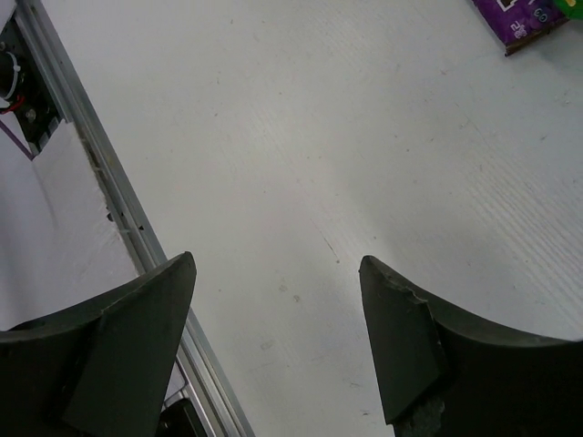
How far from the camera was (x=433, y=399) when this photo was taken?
76 mm

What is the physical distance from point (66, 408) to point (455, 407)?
0.241 ft

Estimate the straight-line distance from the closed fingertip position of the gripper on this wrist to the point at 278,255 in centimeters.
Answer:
15.9

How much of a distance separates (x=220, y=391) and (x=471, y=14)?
36.8 cm

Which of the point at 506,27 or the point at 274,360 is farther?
the point at 274,360

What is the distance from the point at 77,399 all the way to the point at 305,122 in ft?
0.870

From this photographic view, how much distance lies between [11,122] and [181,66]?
0.342 m

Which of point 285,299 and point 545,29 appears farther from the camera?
point 285,299

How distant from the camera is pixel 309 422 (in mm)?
289

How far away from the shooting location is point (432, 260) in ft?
0.815

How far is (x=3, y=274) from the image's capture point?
54.8 centimetres

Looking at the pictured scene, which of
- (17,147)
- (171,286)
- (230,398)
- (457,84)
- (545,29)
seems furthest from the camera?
(17,147)

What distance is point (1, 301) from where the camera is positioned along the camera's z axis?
54.8 centimetres

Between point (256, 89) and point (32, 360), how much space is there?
1.000 feet

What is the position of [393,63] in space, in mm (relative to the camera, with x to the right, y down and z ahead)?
(76, -121, 266)

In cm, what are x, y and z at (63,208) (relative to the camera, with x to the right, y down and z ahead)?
(-30.1, -2.0, 46.5)

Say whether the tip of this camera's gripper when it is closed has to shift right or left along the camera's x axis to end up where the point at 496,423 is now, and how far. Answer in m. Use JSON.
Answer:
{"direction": "right", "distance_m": 0.040}

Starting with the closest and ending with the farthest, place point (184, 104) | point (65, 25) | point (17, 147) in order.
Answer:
point (184, 104) → point (65, 25) → point (17, 147)

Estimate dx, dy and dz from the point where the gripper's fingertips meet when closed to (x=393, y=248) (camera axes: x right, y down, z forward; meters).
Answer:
(0.081, 0.001, 0.112)

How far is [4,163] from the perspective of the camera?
558 millimetres

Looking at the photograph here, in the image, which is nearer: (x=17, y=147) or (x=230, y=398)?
(x=230, y=398)

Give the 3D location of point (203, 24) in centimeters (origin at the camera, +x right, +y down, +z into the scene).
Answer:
(-8.9, -20.2, 35.7)

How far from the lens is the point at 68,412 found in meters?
0.068

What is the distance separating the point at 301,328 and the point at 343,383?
54 millimetres

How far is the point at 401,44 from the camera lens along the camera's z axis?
0.263 m

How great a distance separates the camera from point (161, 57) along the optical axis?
0.385 m

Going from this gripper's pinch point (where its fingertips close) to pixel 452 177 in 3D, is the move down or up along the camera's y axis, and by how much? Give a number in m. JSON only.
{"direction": "up", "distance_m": 0.048}
